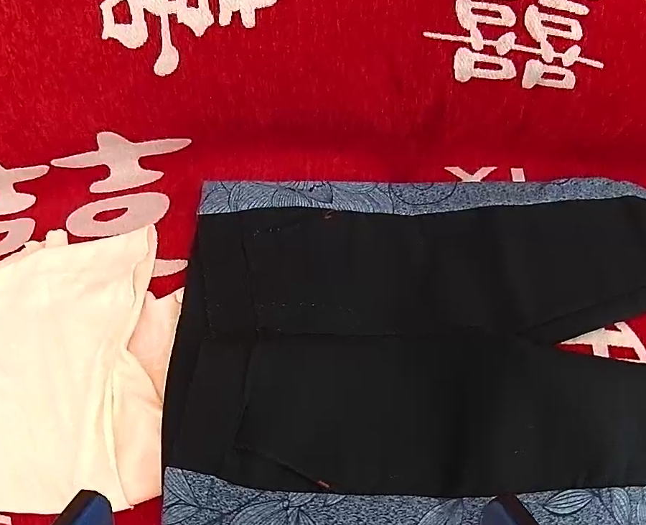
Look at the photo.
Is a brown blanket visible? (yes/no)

no

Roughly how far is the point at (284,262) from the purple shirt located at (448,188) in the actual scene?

no purple shirt in this image

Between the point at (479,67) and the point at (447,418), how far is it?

351 mm

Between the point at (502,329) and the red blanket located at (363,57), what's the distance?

303 mm

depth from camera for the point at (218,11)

393 mm

